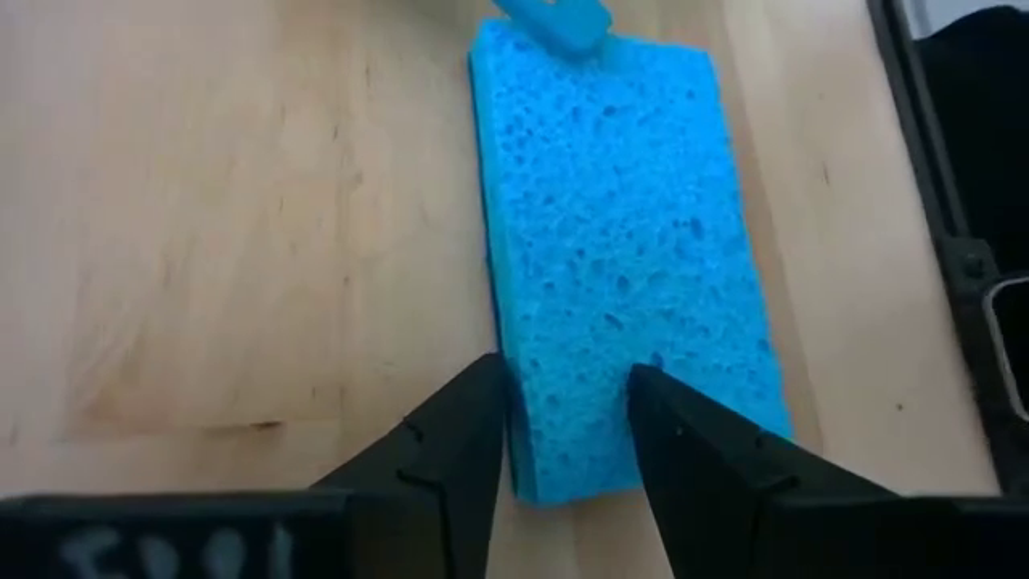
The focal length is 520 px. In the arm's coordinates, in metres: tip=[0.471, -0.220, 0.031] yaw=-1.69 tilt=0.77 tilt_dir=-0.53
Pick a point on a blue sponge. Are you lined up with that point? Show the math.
Blue sponge: at (627, 288)
Going straight down, the gripper lands at: (567, 385)
Error right in the image ≈ 0.010 m
Error up in the image ≈ 0.019 m
Image right, in the arm's axes = (cos(yaw), sin(yaw)) = (cos(-1.69), sin(-1.69)) = (-0.119, -0.993)
Image up, in the arm's axes = (-sin(yaw), cos(yaw)) = (0.993, -0.119)
Move = error right × image right + error up × image up = 0.010 × (-0.119, -0.993) + 0.019 × (0.993, -0.119) = (0.018, -0.012) m
Goal = tip + move = (0.471, -0.220) + (0.018, -0.012) = (0.489, -0.232) m
Distance to move = √(0.018² + (-0.012)²) = 0.022 m
Lined up (within 0.02 m)? 0.022 ≥ 0.02, so no
